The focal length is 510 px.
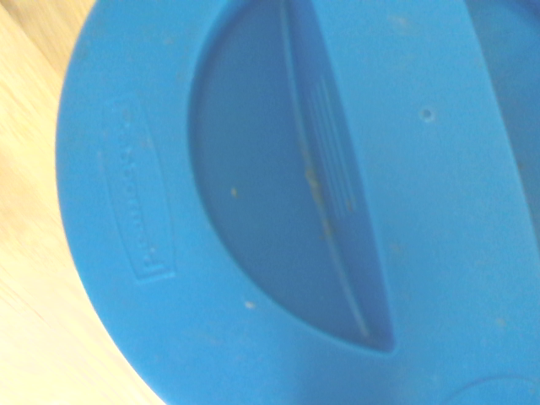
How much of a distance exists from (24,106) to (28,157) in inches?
1.35

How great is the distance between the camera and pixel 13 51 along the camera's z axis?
1.030ft

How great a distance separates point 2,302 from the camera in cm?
38.9

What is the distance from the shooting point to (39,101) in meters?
0.331

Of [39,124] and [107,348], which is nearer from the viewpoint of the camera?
[39,124]

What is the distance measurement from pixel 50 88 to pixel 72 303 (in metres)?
0.173

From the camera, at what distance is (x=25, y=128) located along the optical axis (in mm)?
335

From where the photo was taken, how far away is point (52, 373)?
0.435 metres

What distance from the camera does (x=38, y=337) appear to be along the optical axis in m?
0.414

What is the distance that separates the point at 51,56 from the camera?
1.057 feet

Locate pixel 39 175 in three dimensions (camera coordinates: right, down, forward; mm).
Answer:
(-158, -15, 353)

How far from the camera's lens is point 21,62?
1.044 feet

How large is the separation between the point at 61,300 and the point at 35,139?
13.5 cm

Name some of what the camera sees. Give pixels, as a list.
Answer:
- blue lid (278, 203)

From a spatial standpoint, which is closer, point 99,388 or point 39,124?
point 39,124

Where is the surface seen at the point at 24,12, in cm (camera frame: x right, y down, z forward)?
(-14.7, -11.1, 30.8)

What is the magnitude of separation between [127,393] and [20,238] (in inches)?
7.27

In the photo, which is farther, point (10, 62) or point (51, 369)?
point (51, 369)
